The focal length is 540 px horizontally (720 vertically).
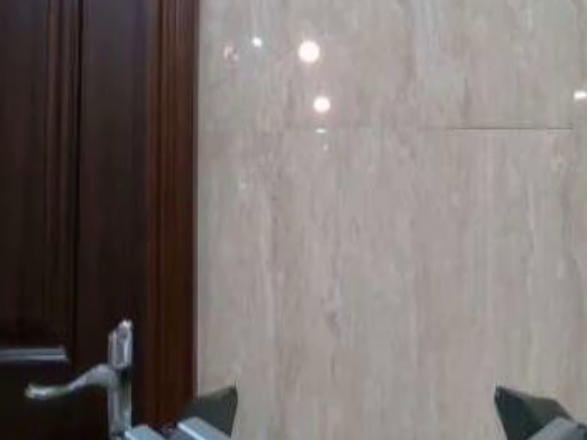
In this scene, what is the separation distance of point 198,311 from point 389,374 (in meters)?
0.218

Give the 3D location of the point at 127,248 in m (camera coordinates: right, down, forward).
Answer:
(-0.213, 0.027, 0.718)

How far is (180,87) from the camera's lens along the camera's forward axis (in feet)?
1.981

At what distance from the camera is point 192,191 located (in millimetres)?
597

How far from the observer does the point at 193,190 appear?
0.599 metres

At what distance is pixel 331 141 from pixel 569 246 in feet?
0.917

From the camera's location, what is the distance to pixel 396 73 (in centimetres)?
60.2

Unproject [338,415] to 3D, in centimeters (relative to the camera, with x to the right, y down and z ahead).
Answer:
(5.0, 16.1, 59.0)

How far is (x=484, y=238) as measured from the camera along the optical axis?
23.02 inches

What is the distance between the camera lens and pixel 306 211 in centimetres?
60.4

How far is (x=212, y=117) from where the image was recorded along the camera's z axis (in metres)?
0.618

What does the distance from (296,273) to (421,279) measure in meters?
0.138

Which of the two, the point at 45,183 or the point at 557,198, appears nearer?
the point at 557,198

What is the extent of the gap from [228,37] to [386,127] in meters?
0.195

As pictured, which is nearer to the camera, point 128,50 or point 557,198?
point 557,198

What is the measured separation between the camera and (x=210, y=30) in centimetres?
62.4

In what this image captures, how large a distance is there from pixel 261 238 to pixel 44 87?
13.86 inches

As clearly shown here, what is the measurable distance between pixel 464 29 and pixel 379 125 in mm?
127

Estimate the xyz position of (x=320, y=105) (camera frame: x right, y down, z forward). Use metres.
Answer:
(0.031, -0.097, 0.609)

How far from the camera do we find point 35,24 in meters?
0.744

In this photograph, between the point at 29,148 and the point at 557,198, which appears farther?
the point at 29,148
